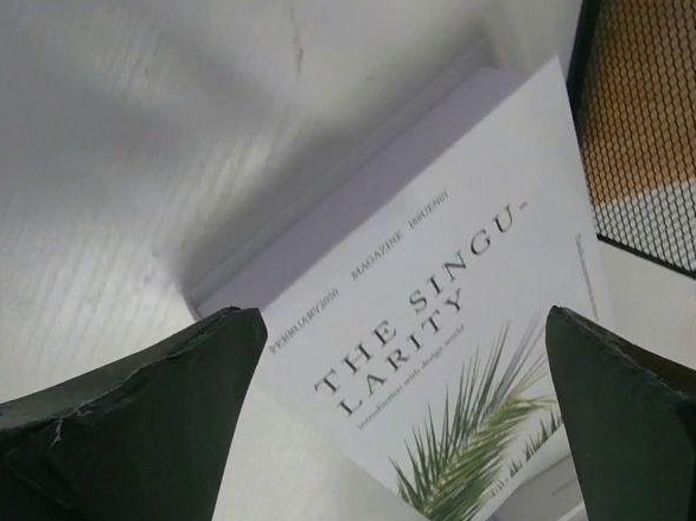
The surface at <546, 420>: less than 59cm from camera?
(A) No
(B) Yes
-> B
Assess if the surface at <185, 398> is at a larger distance from the camera than the surface at <421, 181>.
(A) No
(B) Yes
-> A
Report the depth value at the surface at <451, 190>.
(A) 20cm
(B) 9cm
(C) 30cm
(D) 14cm
-> A
Which is at less depth: the surface at <132, 460> or the surface at <340, 441>?
(A) the surface at <340, 441>
(B) the surface at <132, 460>
-> B
Range to the surface at <249, 496>?
(A) 56cm
(B) 114cm
(C) 27cm
(D) 231cm
-> C
